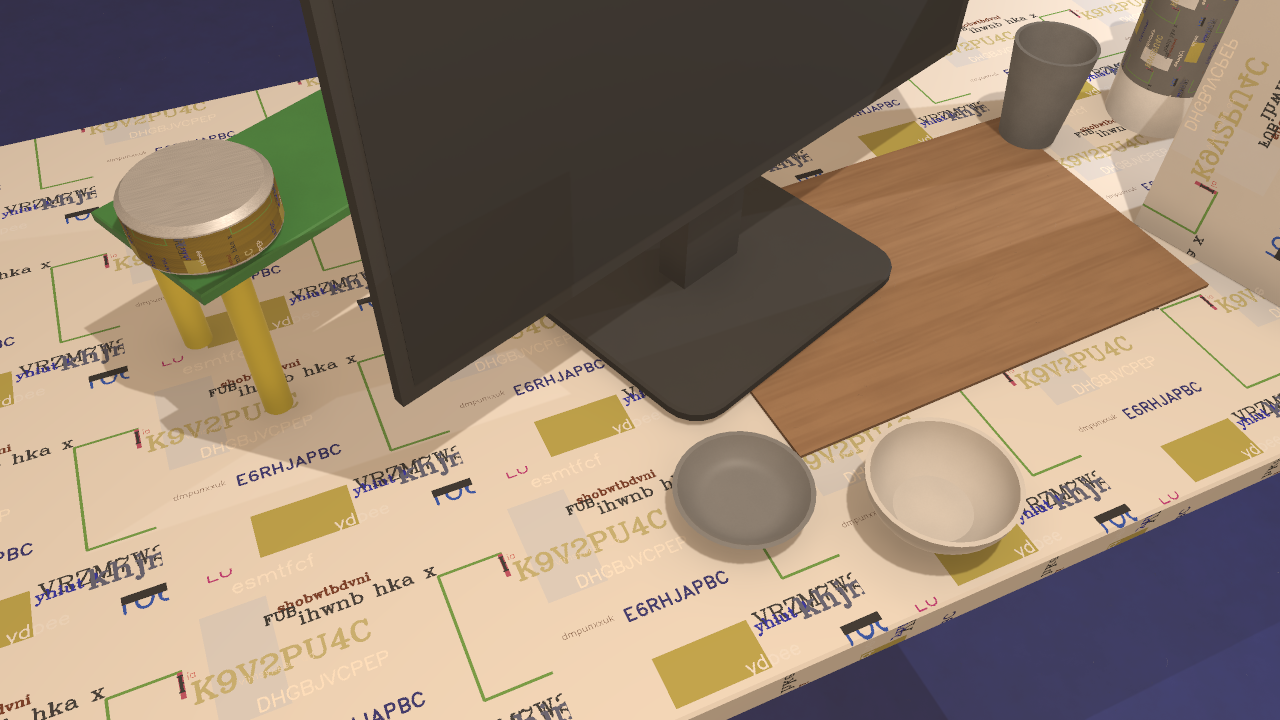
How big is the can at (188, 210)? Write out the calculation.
True size ≈ 8.1 cm
Edge pixels: (125, 232), (275, 182)
Size in the image = sqrt((275 - 125)^2 + (232 - 182)^2) = 158 px
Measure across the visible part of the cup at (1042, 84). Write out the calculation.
True size ≈ 5.7 cm
Edge pixels: (1009, 68), (1074, 100)
Size in the image = sqrt((1074 - 1009)^2 + (100 - 68)^2) = 72 px
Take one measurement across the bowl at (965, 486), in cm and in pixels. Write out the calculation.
True size ≈ 8.9 cm
Edge pixels: (866, 486), (1024, 486)
Size in the image = 1024 - 866 = 158 px
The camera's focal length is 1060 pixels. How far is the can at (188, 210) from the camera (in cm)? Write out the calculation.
Distance = focal length * true size / size in the image = 1060 * 8.1 / 158 = 54.3 cm
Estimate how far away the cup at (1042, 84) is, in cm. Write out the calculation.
Distance = focal length * true size / size in the image = 1060 * 5.7 / 72 = 83.9 cm
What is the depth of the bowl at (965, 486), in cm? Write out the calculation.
Distance = focal length * true size / size in the image = 1060 * 8.9 / 158 = 59.7 cm
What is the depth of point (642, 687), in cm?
55.7
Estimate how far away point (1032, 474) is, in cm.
65.5
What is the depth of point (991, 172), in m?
0.852
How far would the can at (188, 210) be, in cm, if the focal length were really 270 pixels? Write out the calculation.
Distance = focal length * true size / size in the image = 270 * 8.1 / 158 = 13.8 cm
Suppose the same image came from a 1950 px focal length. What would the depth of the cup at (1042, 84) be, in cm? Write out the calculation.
Distance = focal length * true size / size in the image = 1950 * 5.7 / 72 = 154.4 cm
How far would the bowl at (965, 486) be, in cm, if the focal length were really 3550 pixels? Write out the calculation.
Distance = focal length * true size / size in the image = 3550 * 8.9 / 158 = 200.0 cm
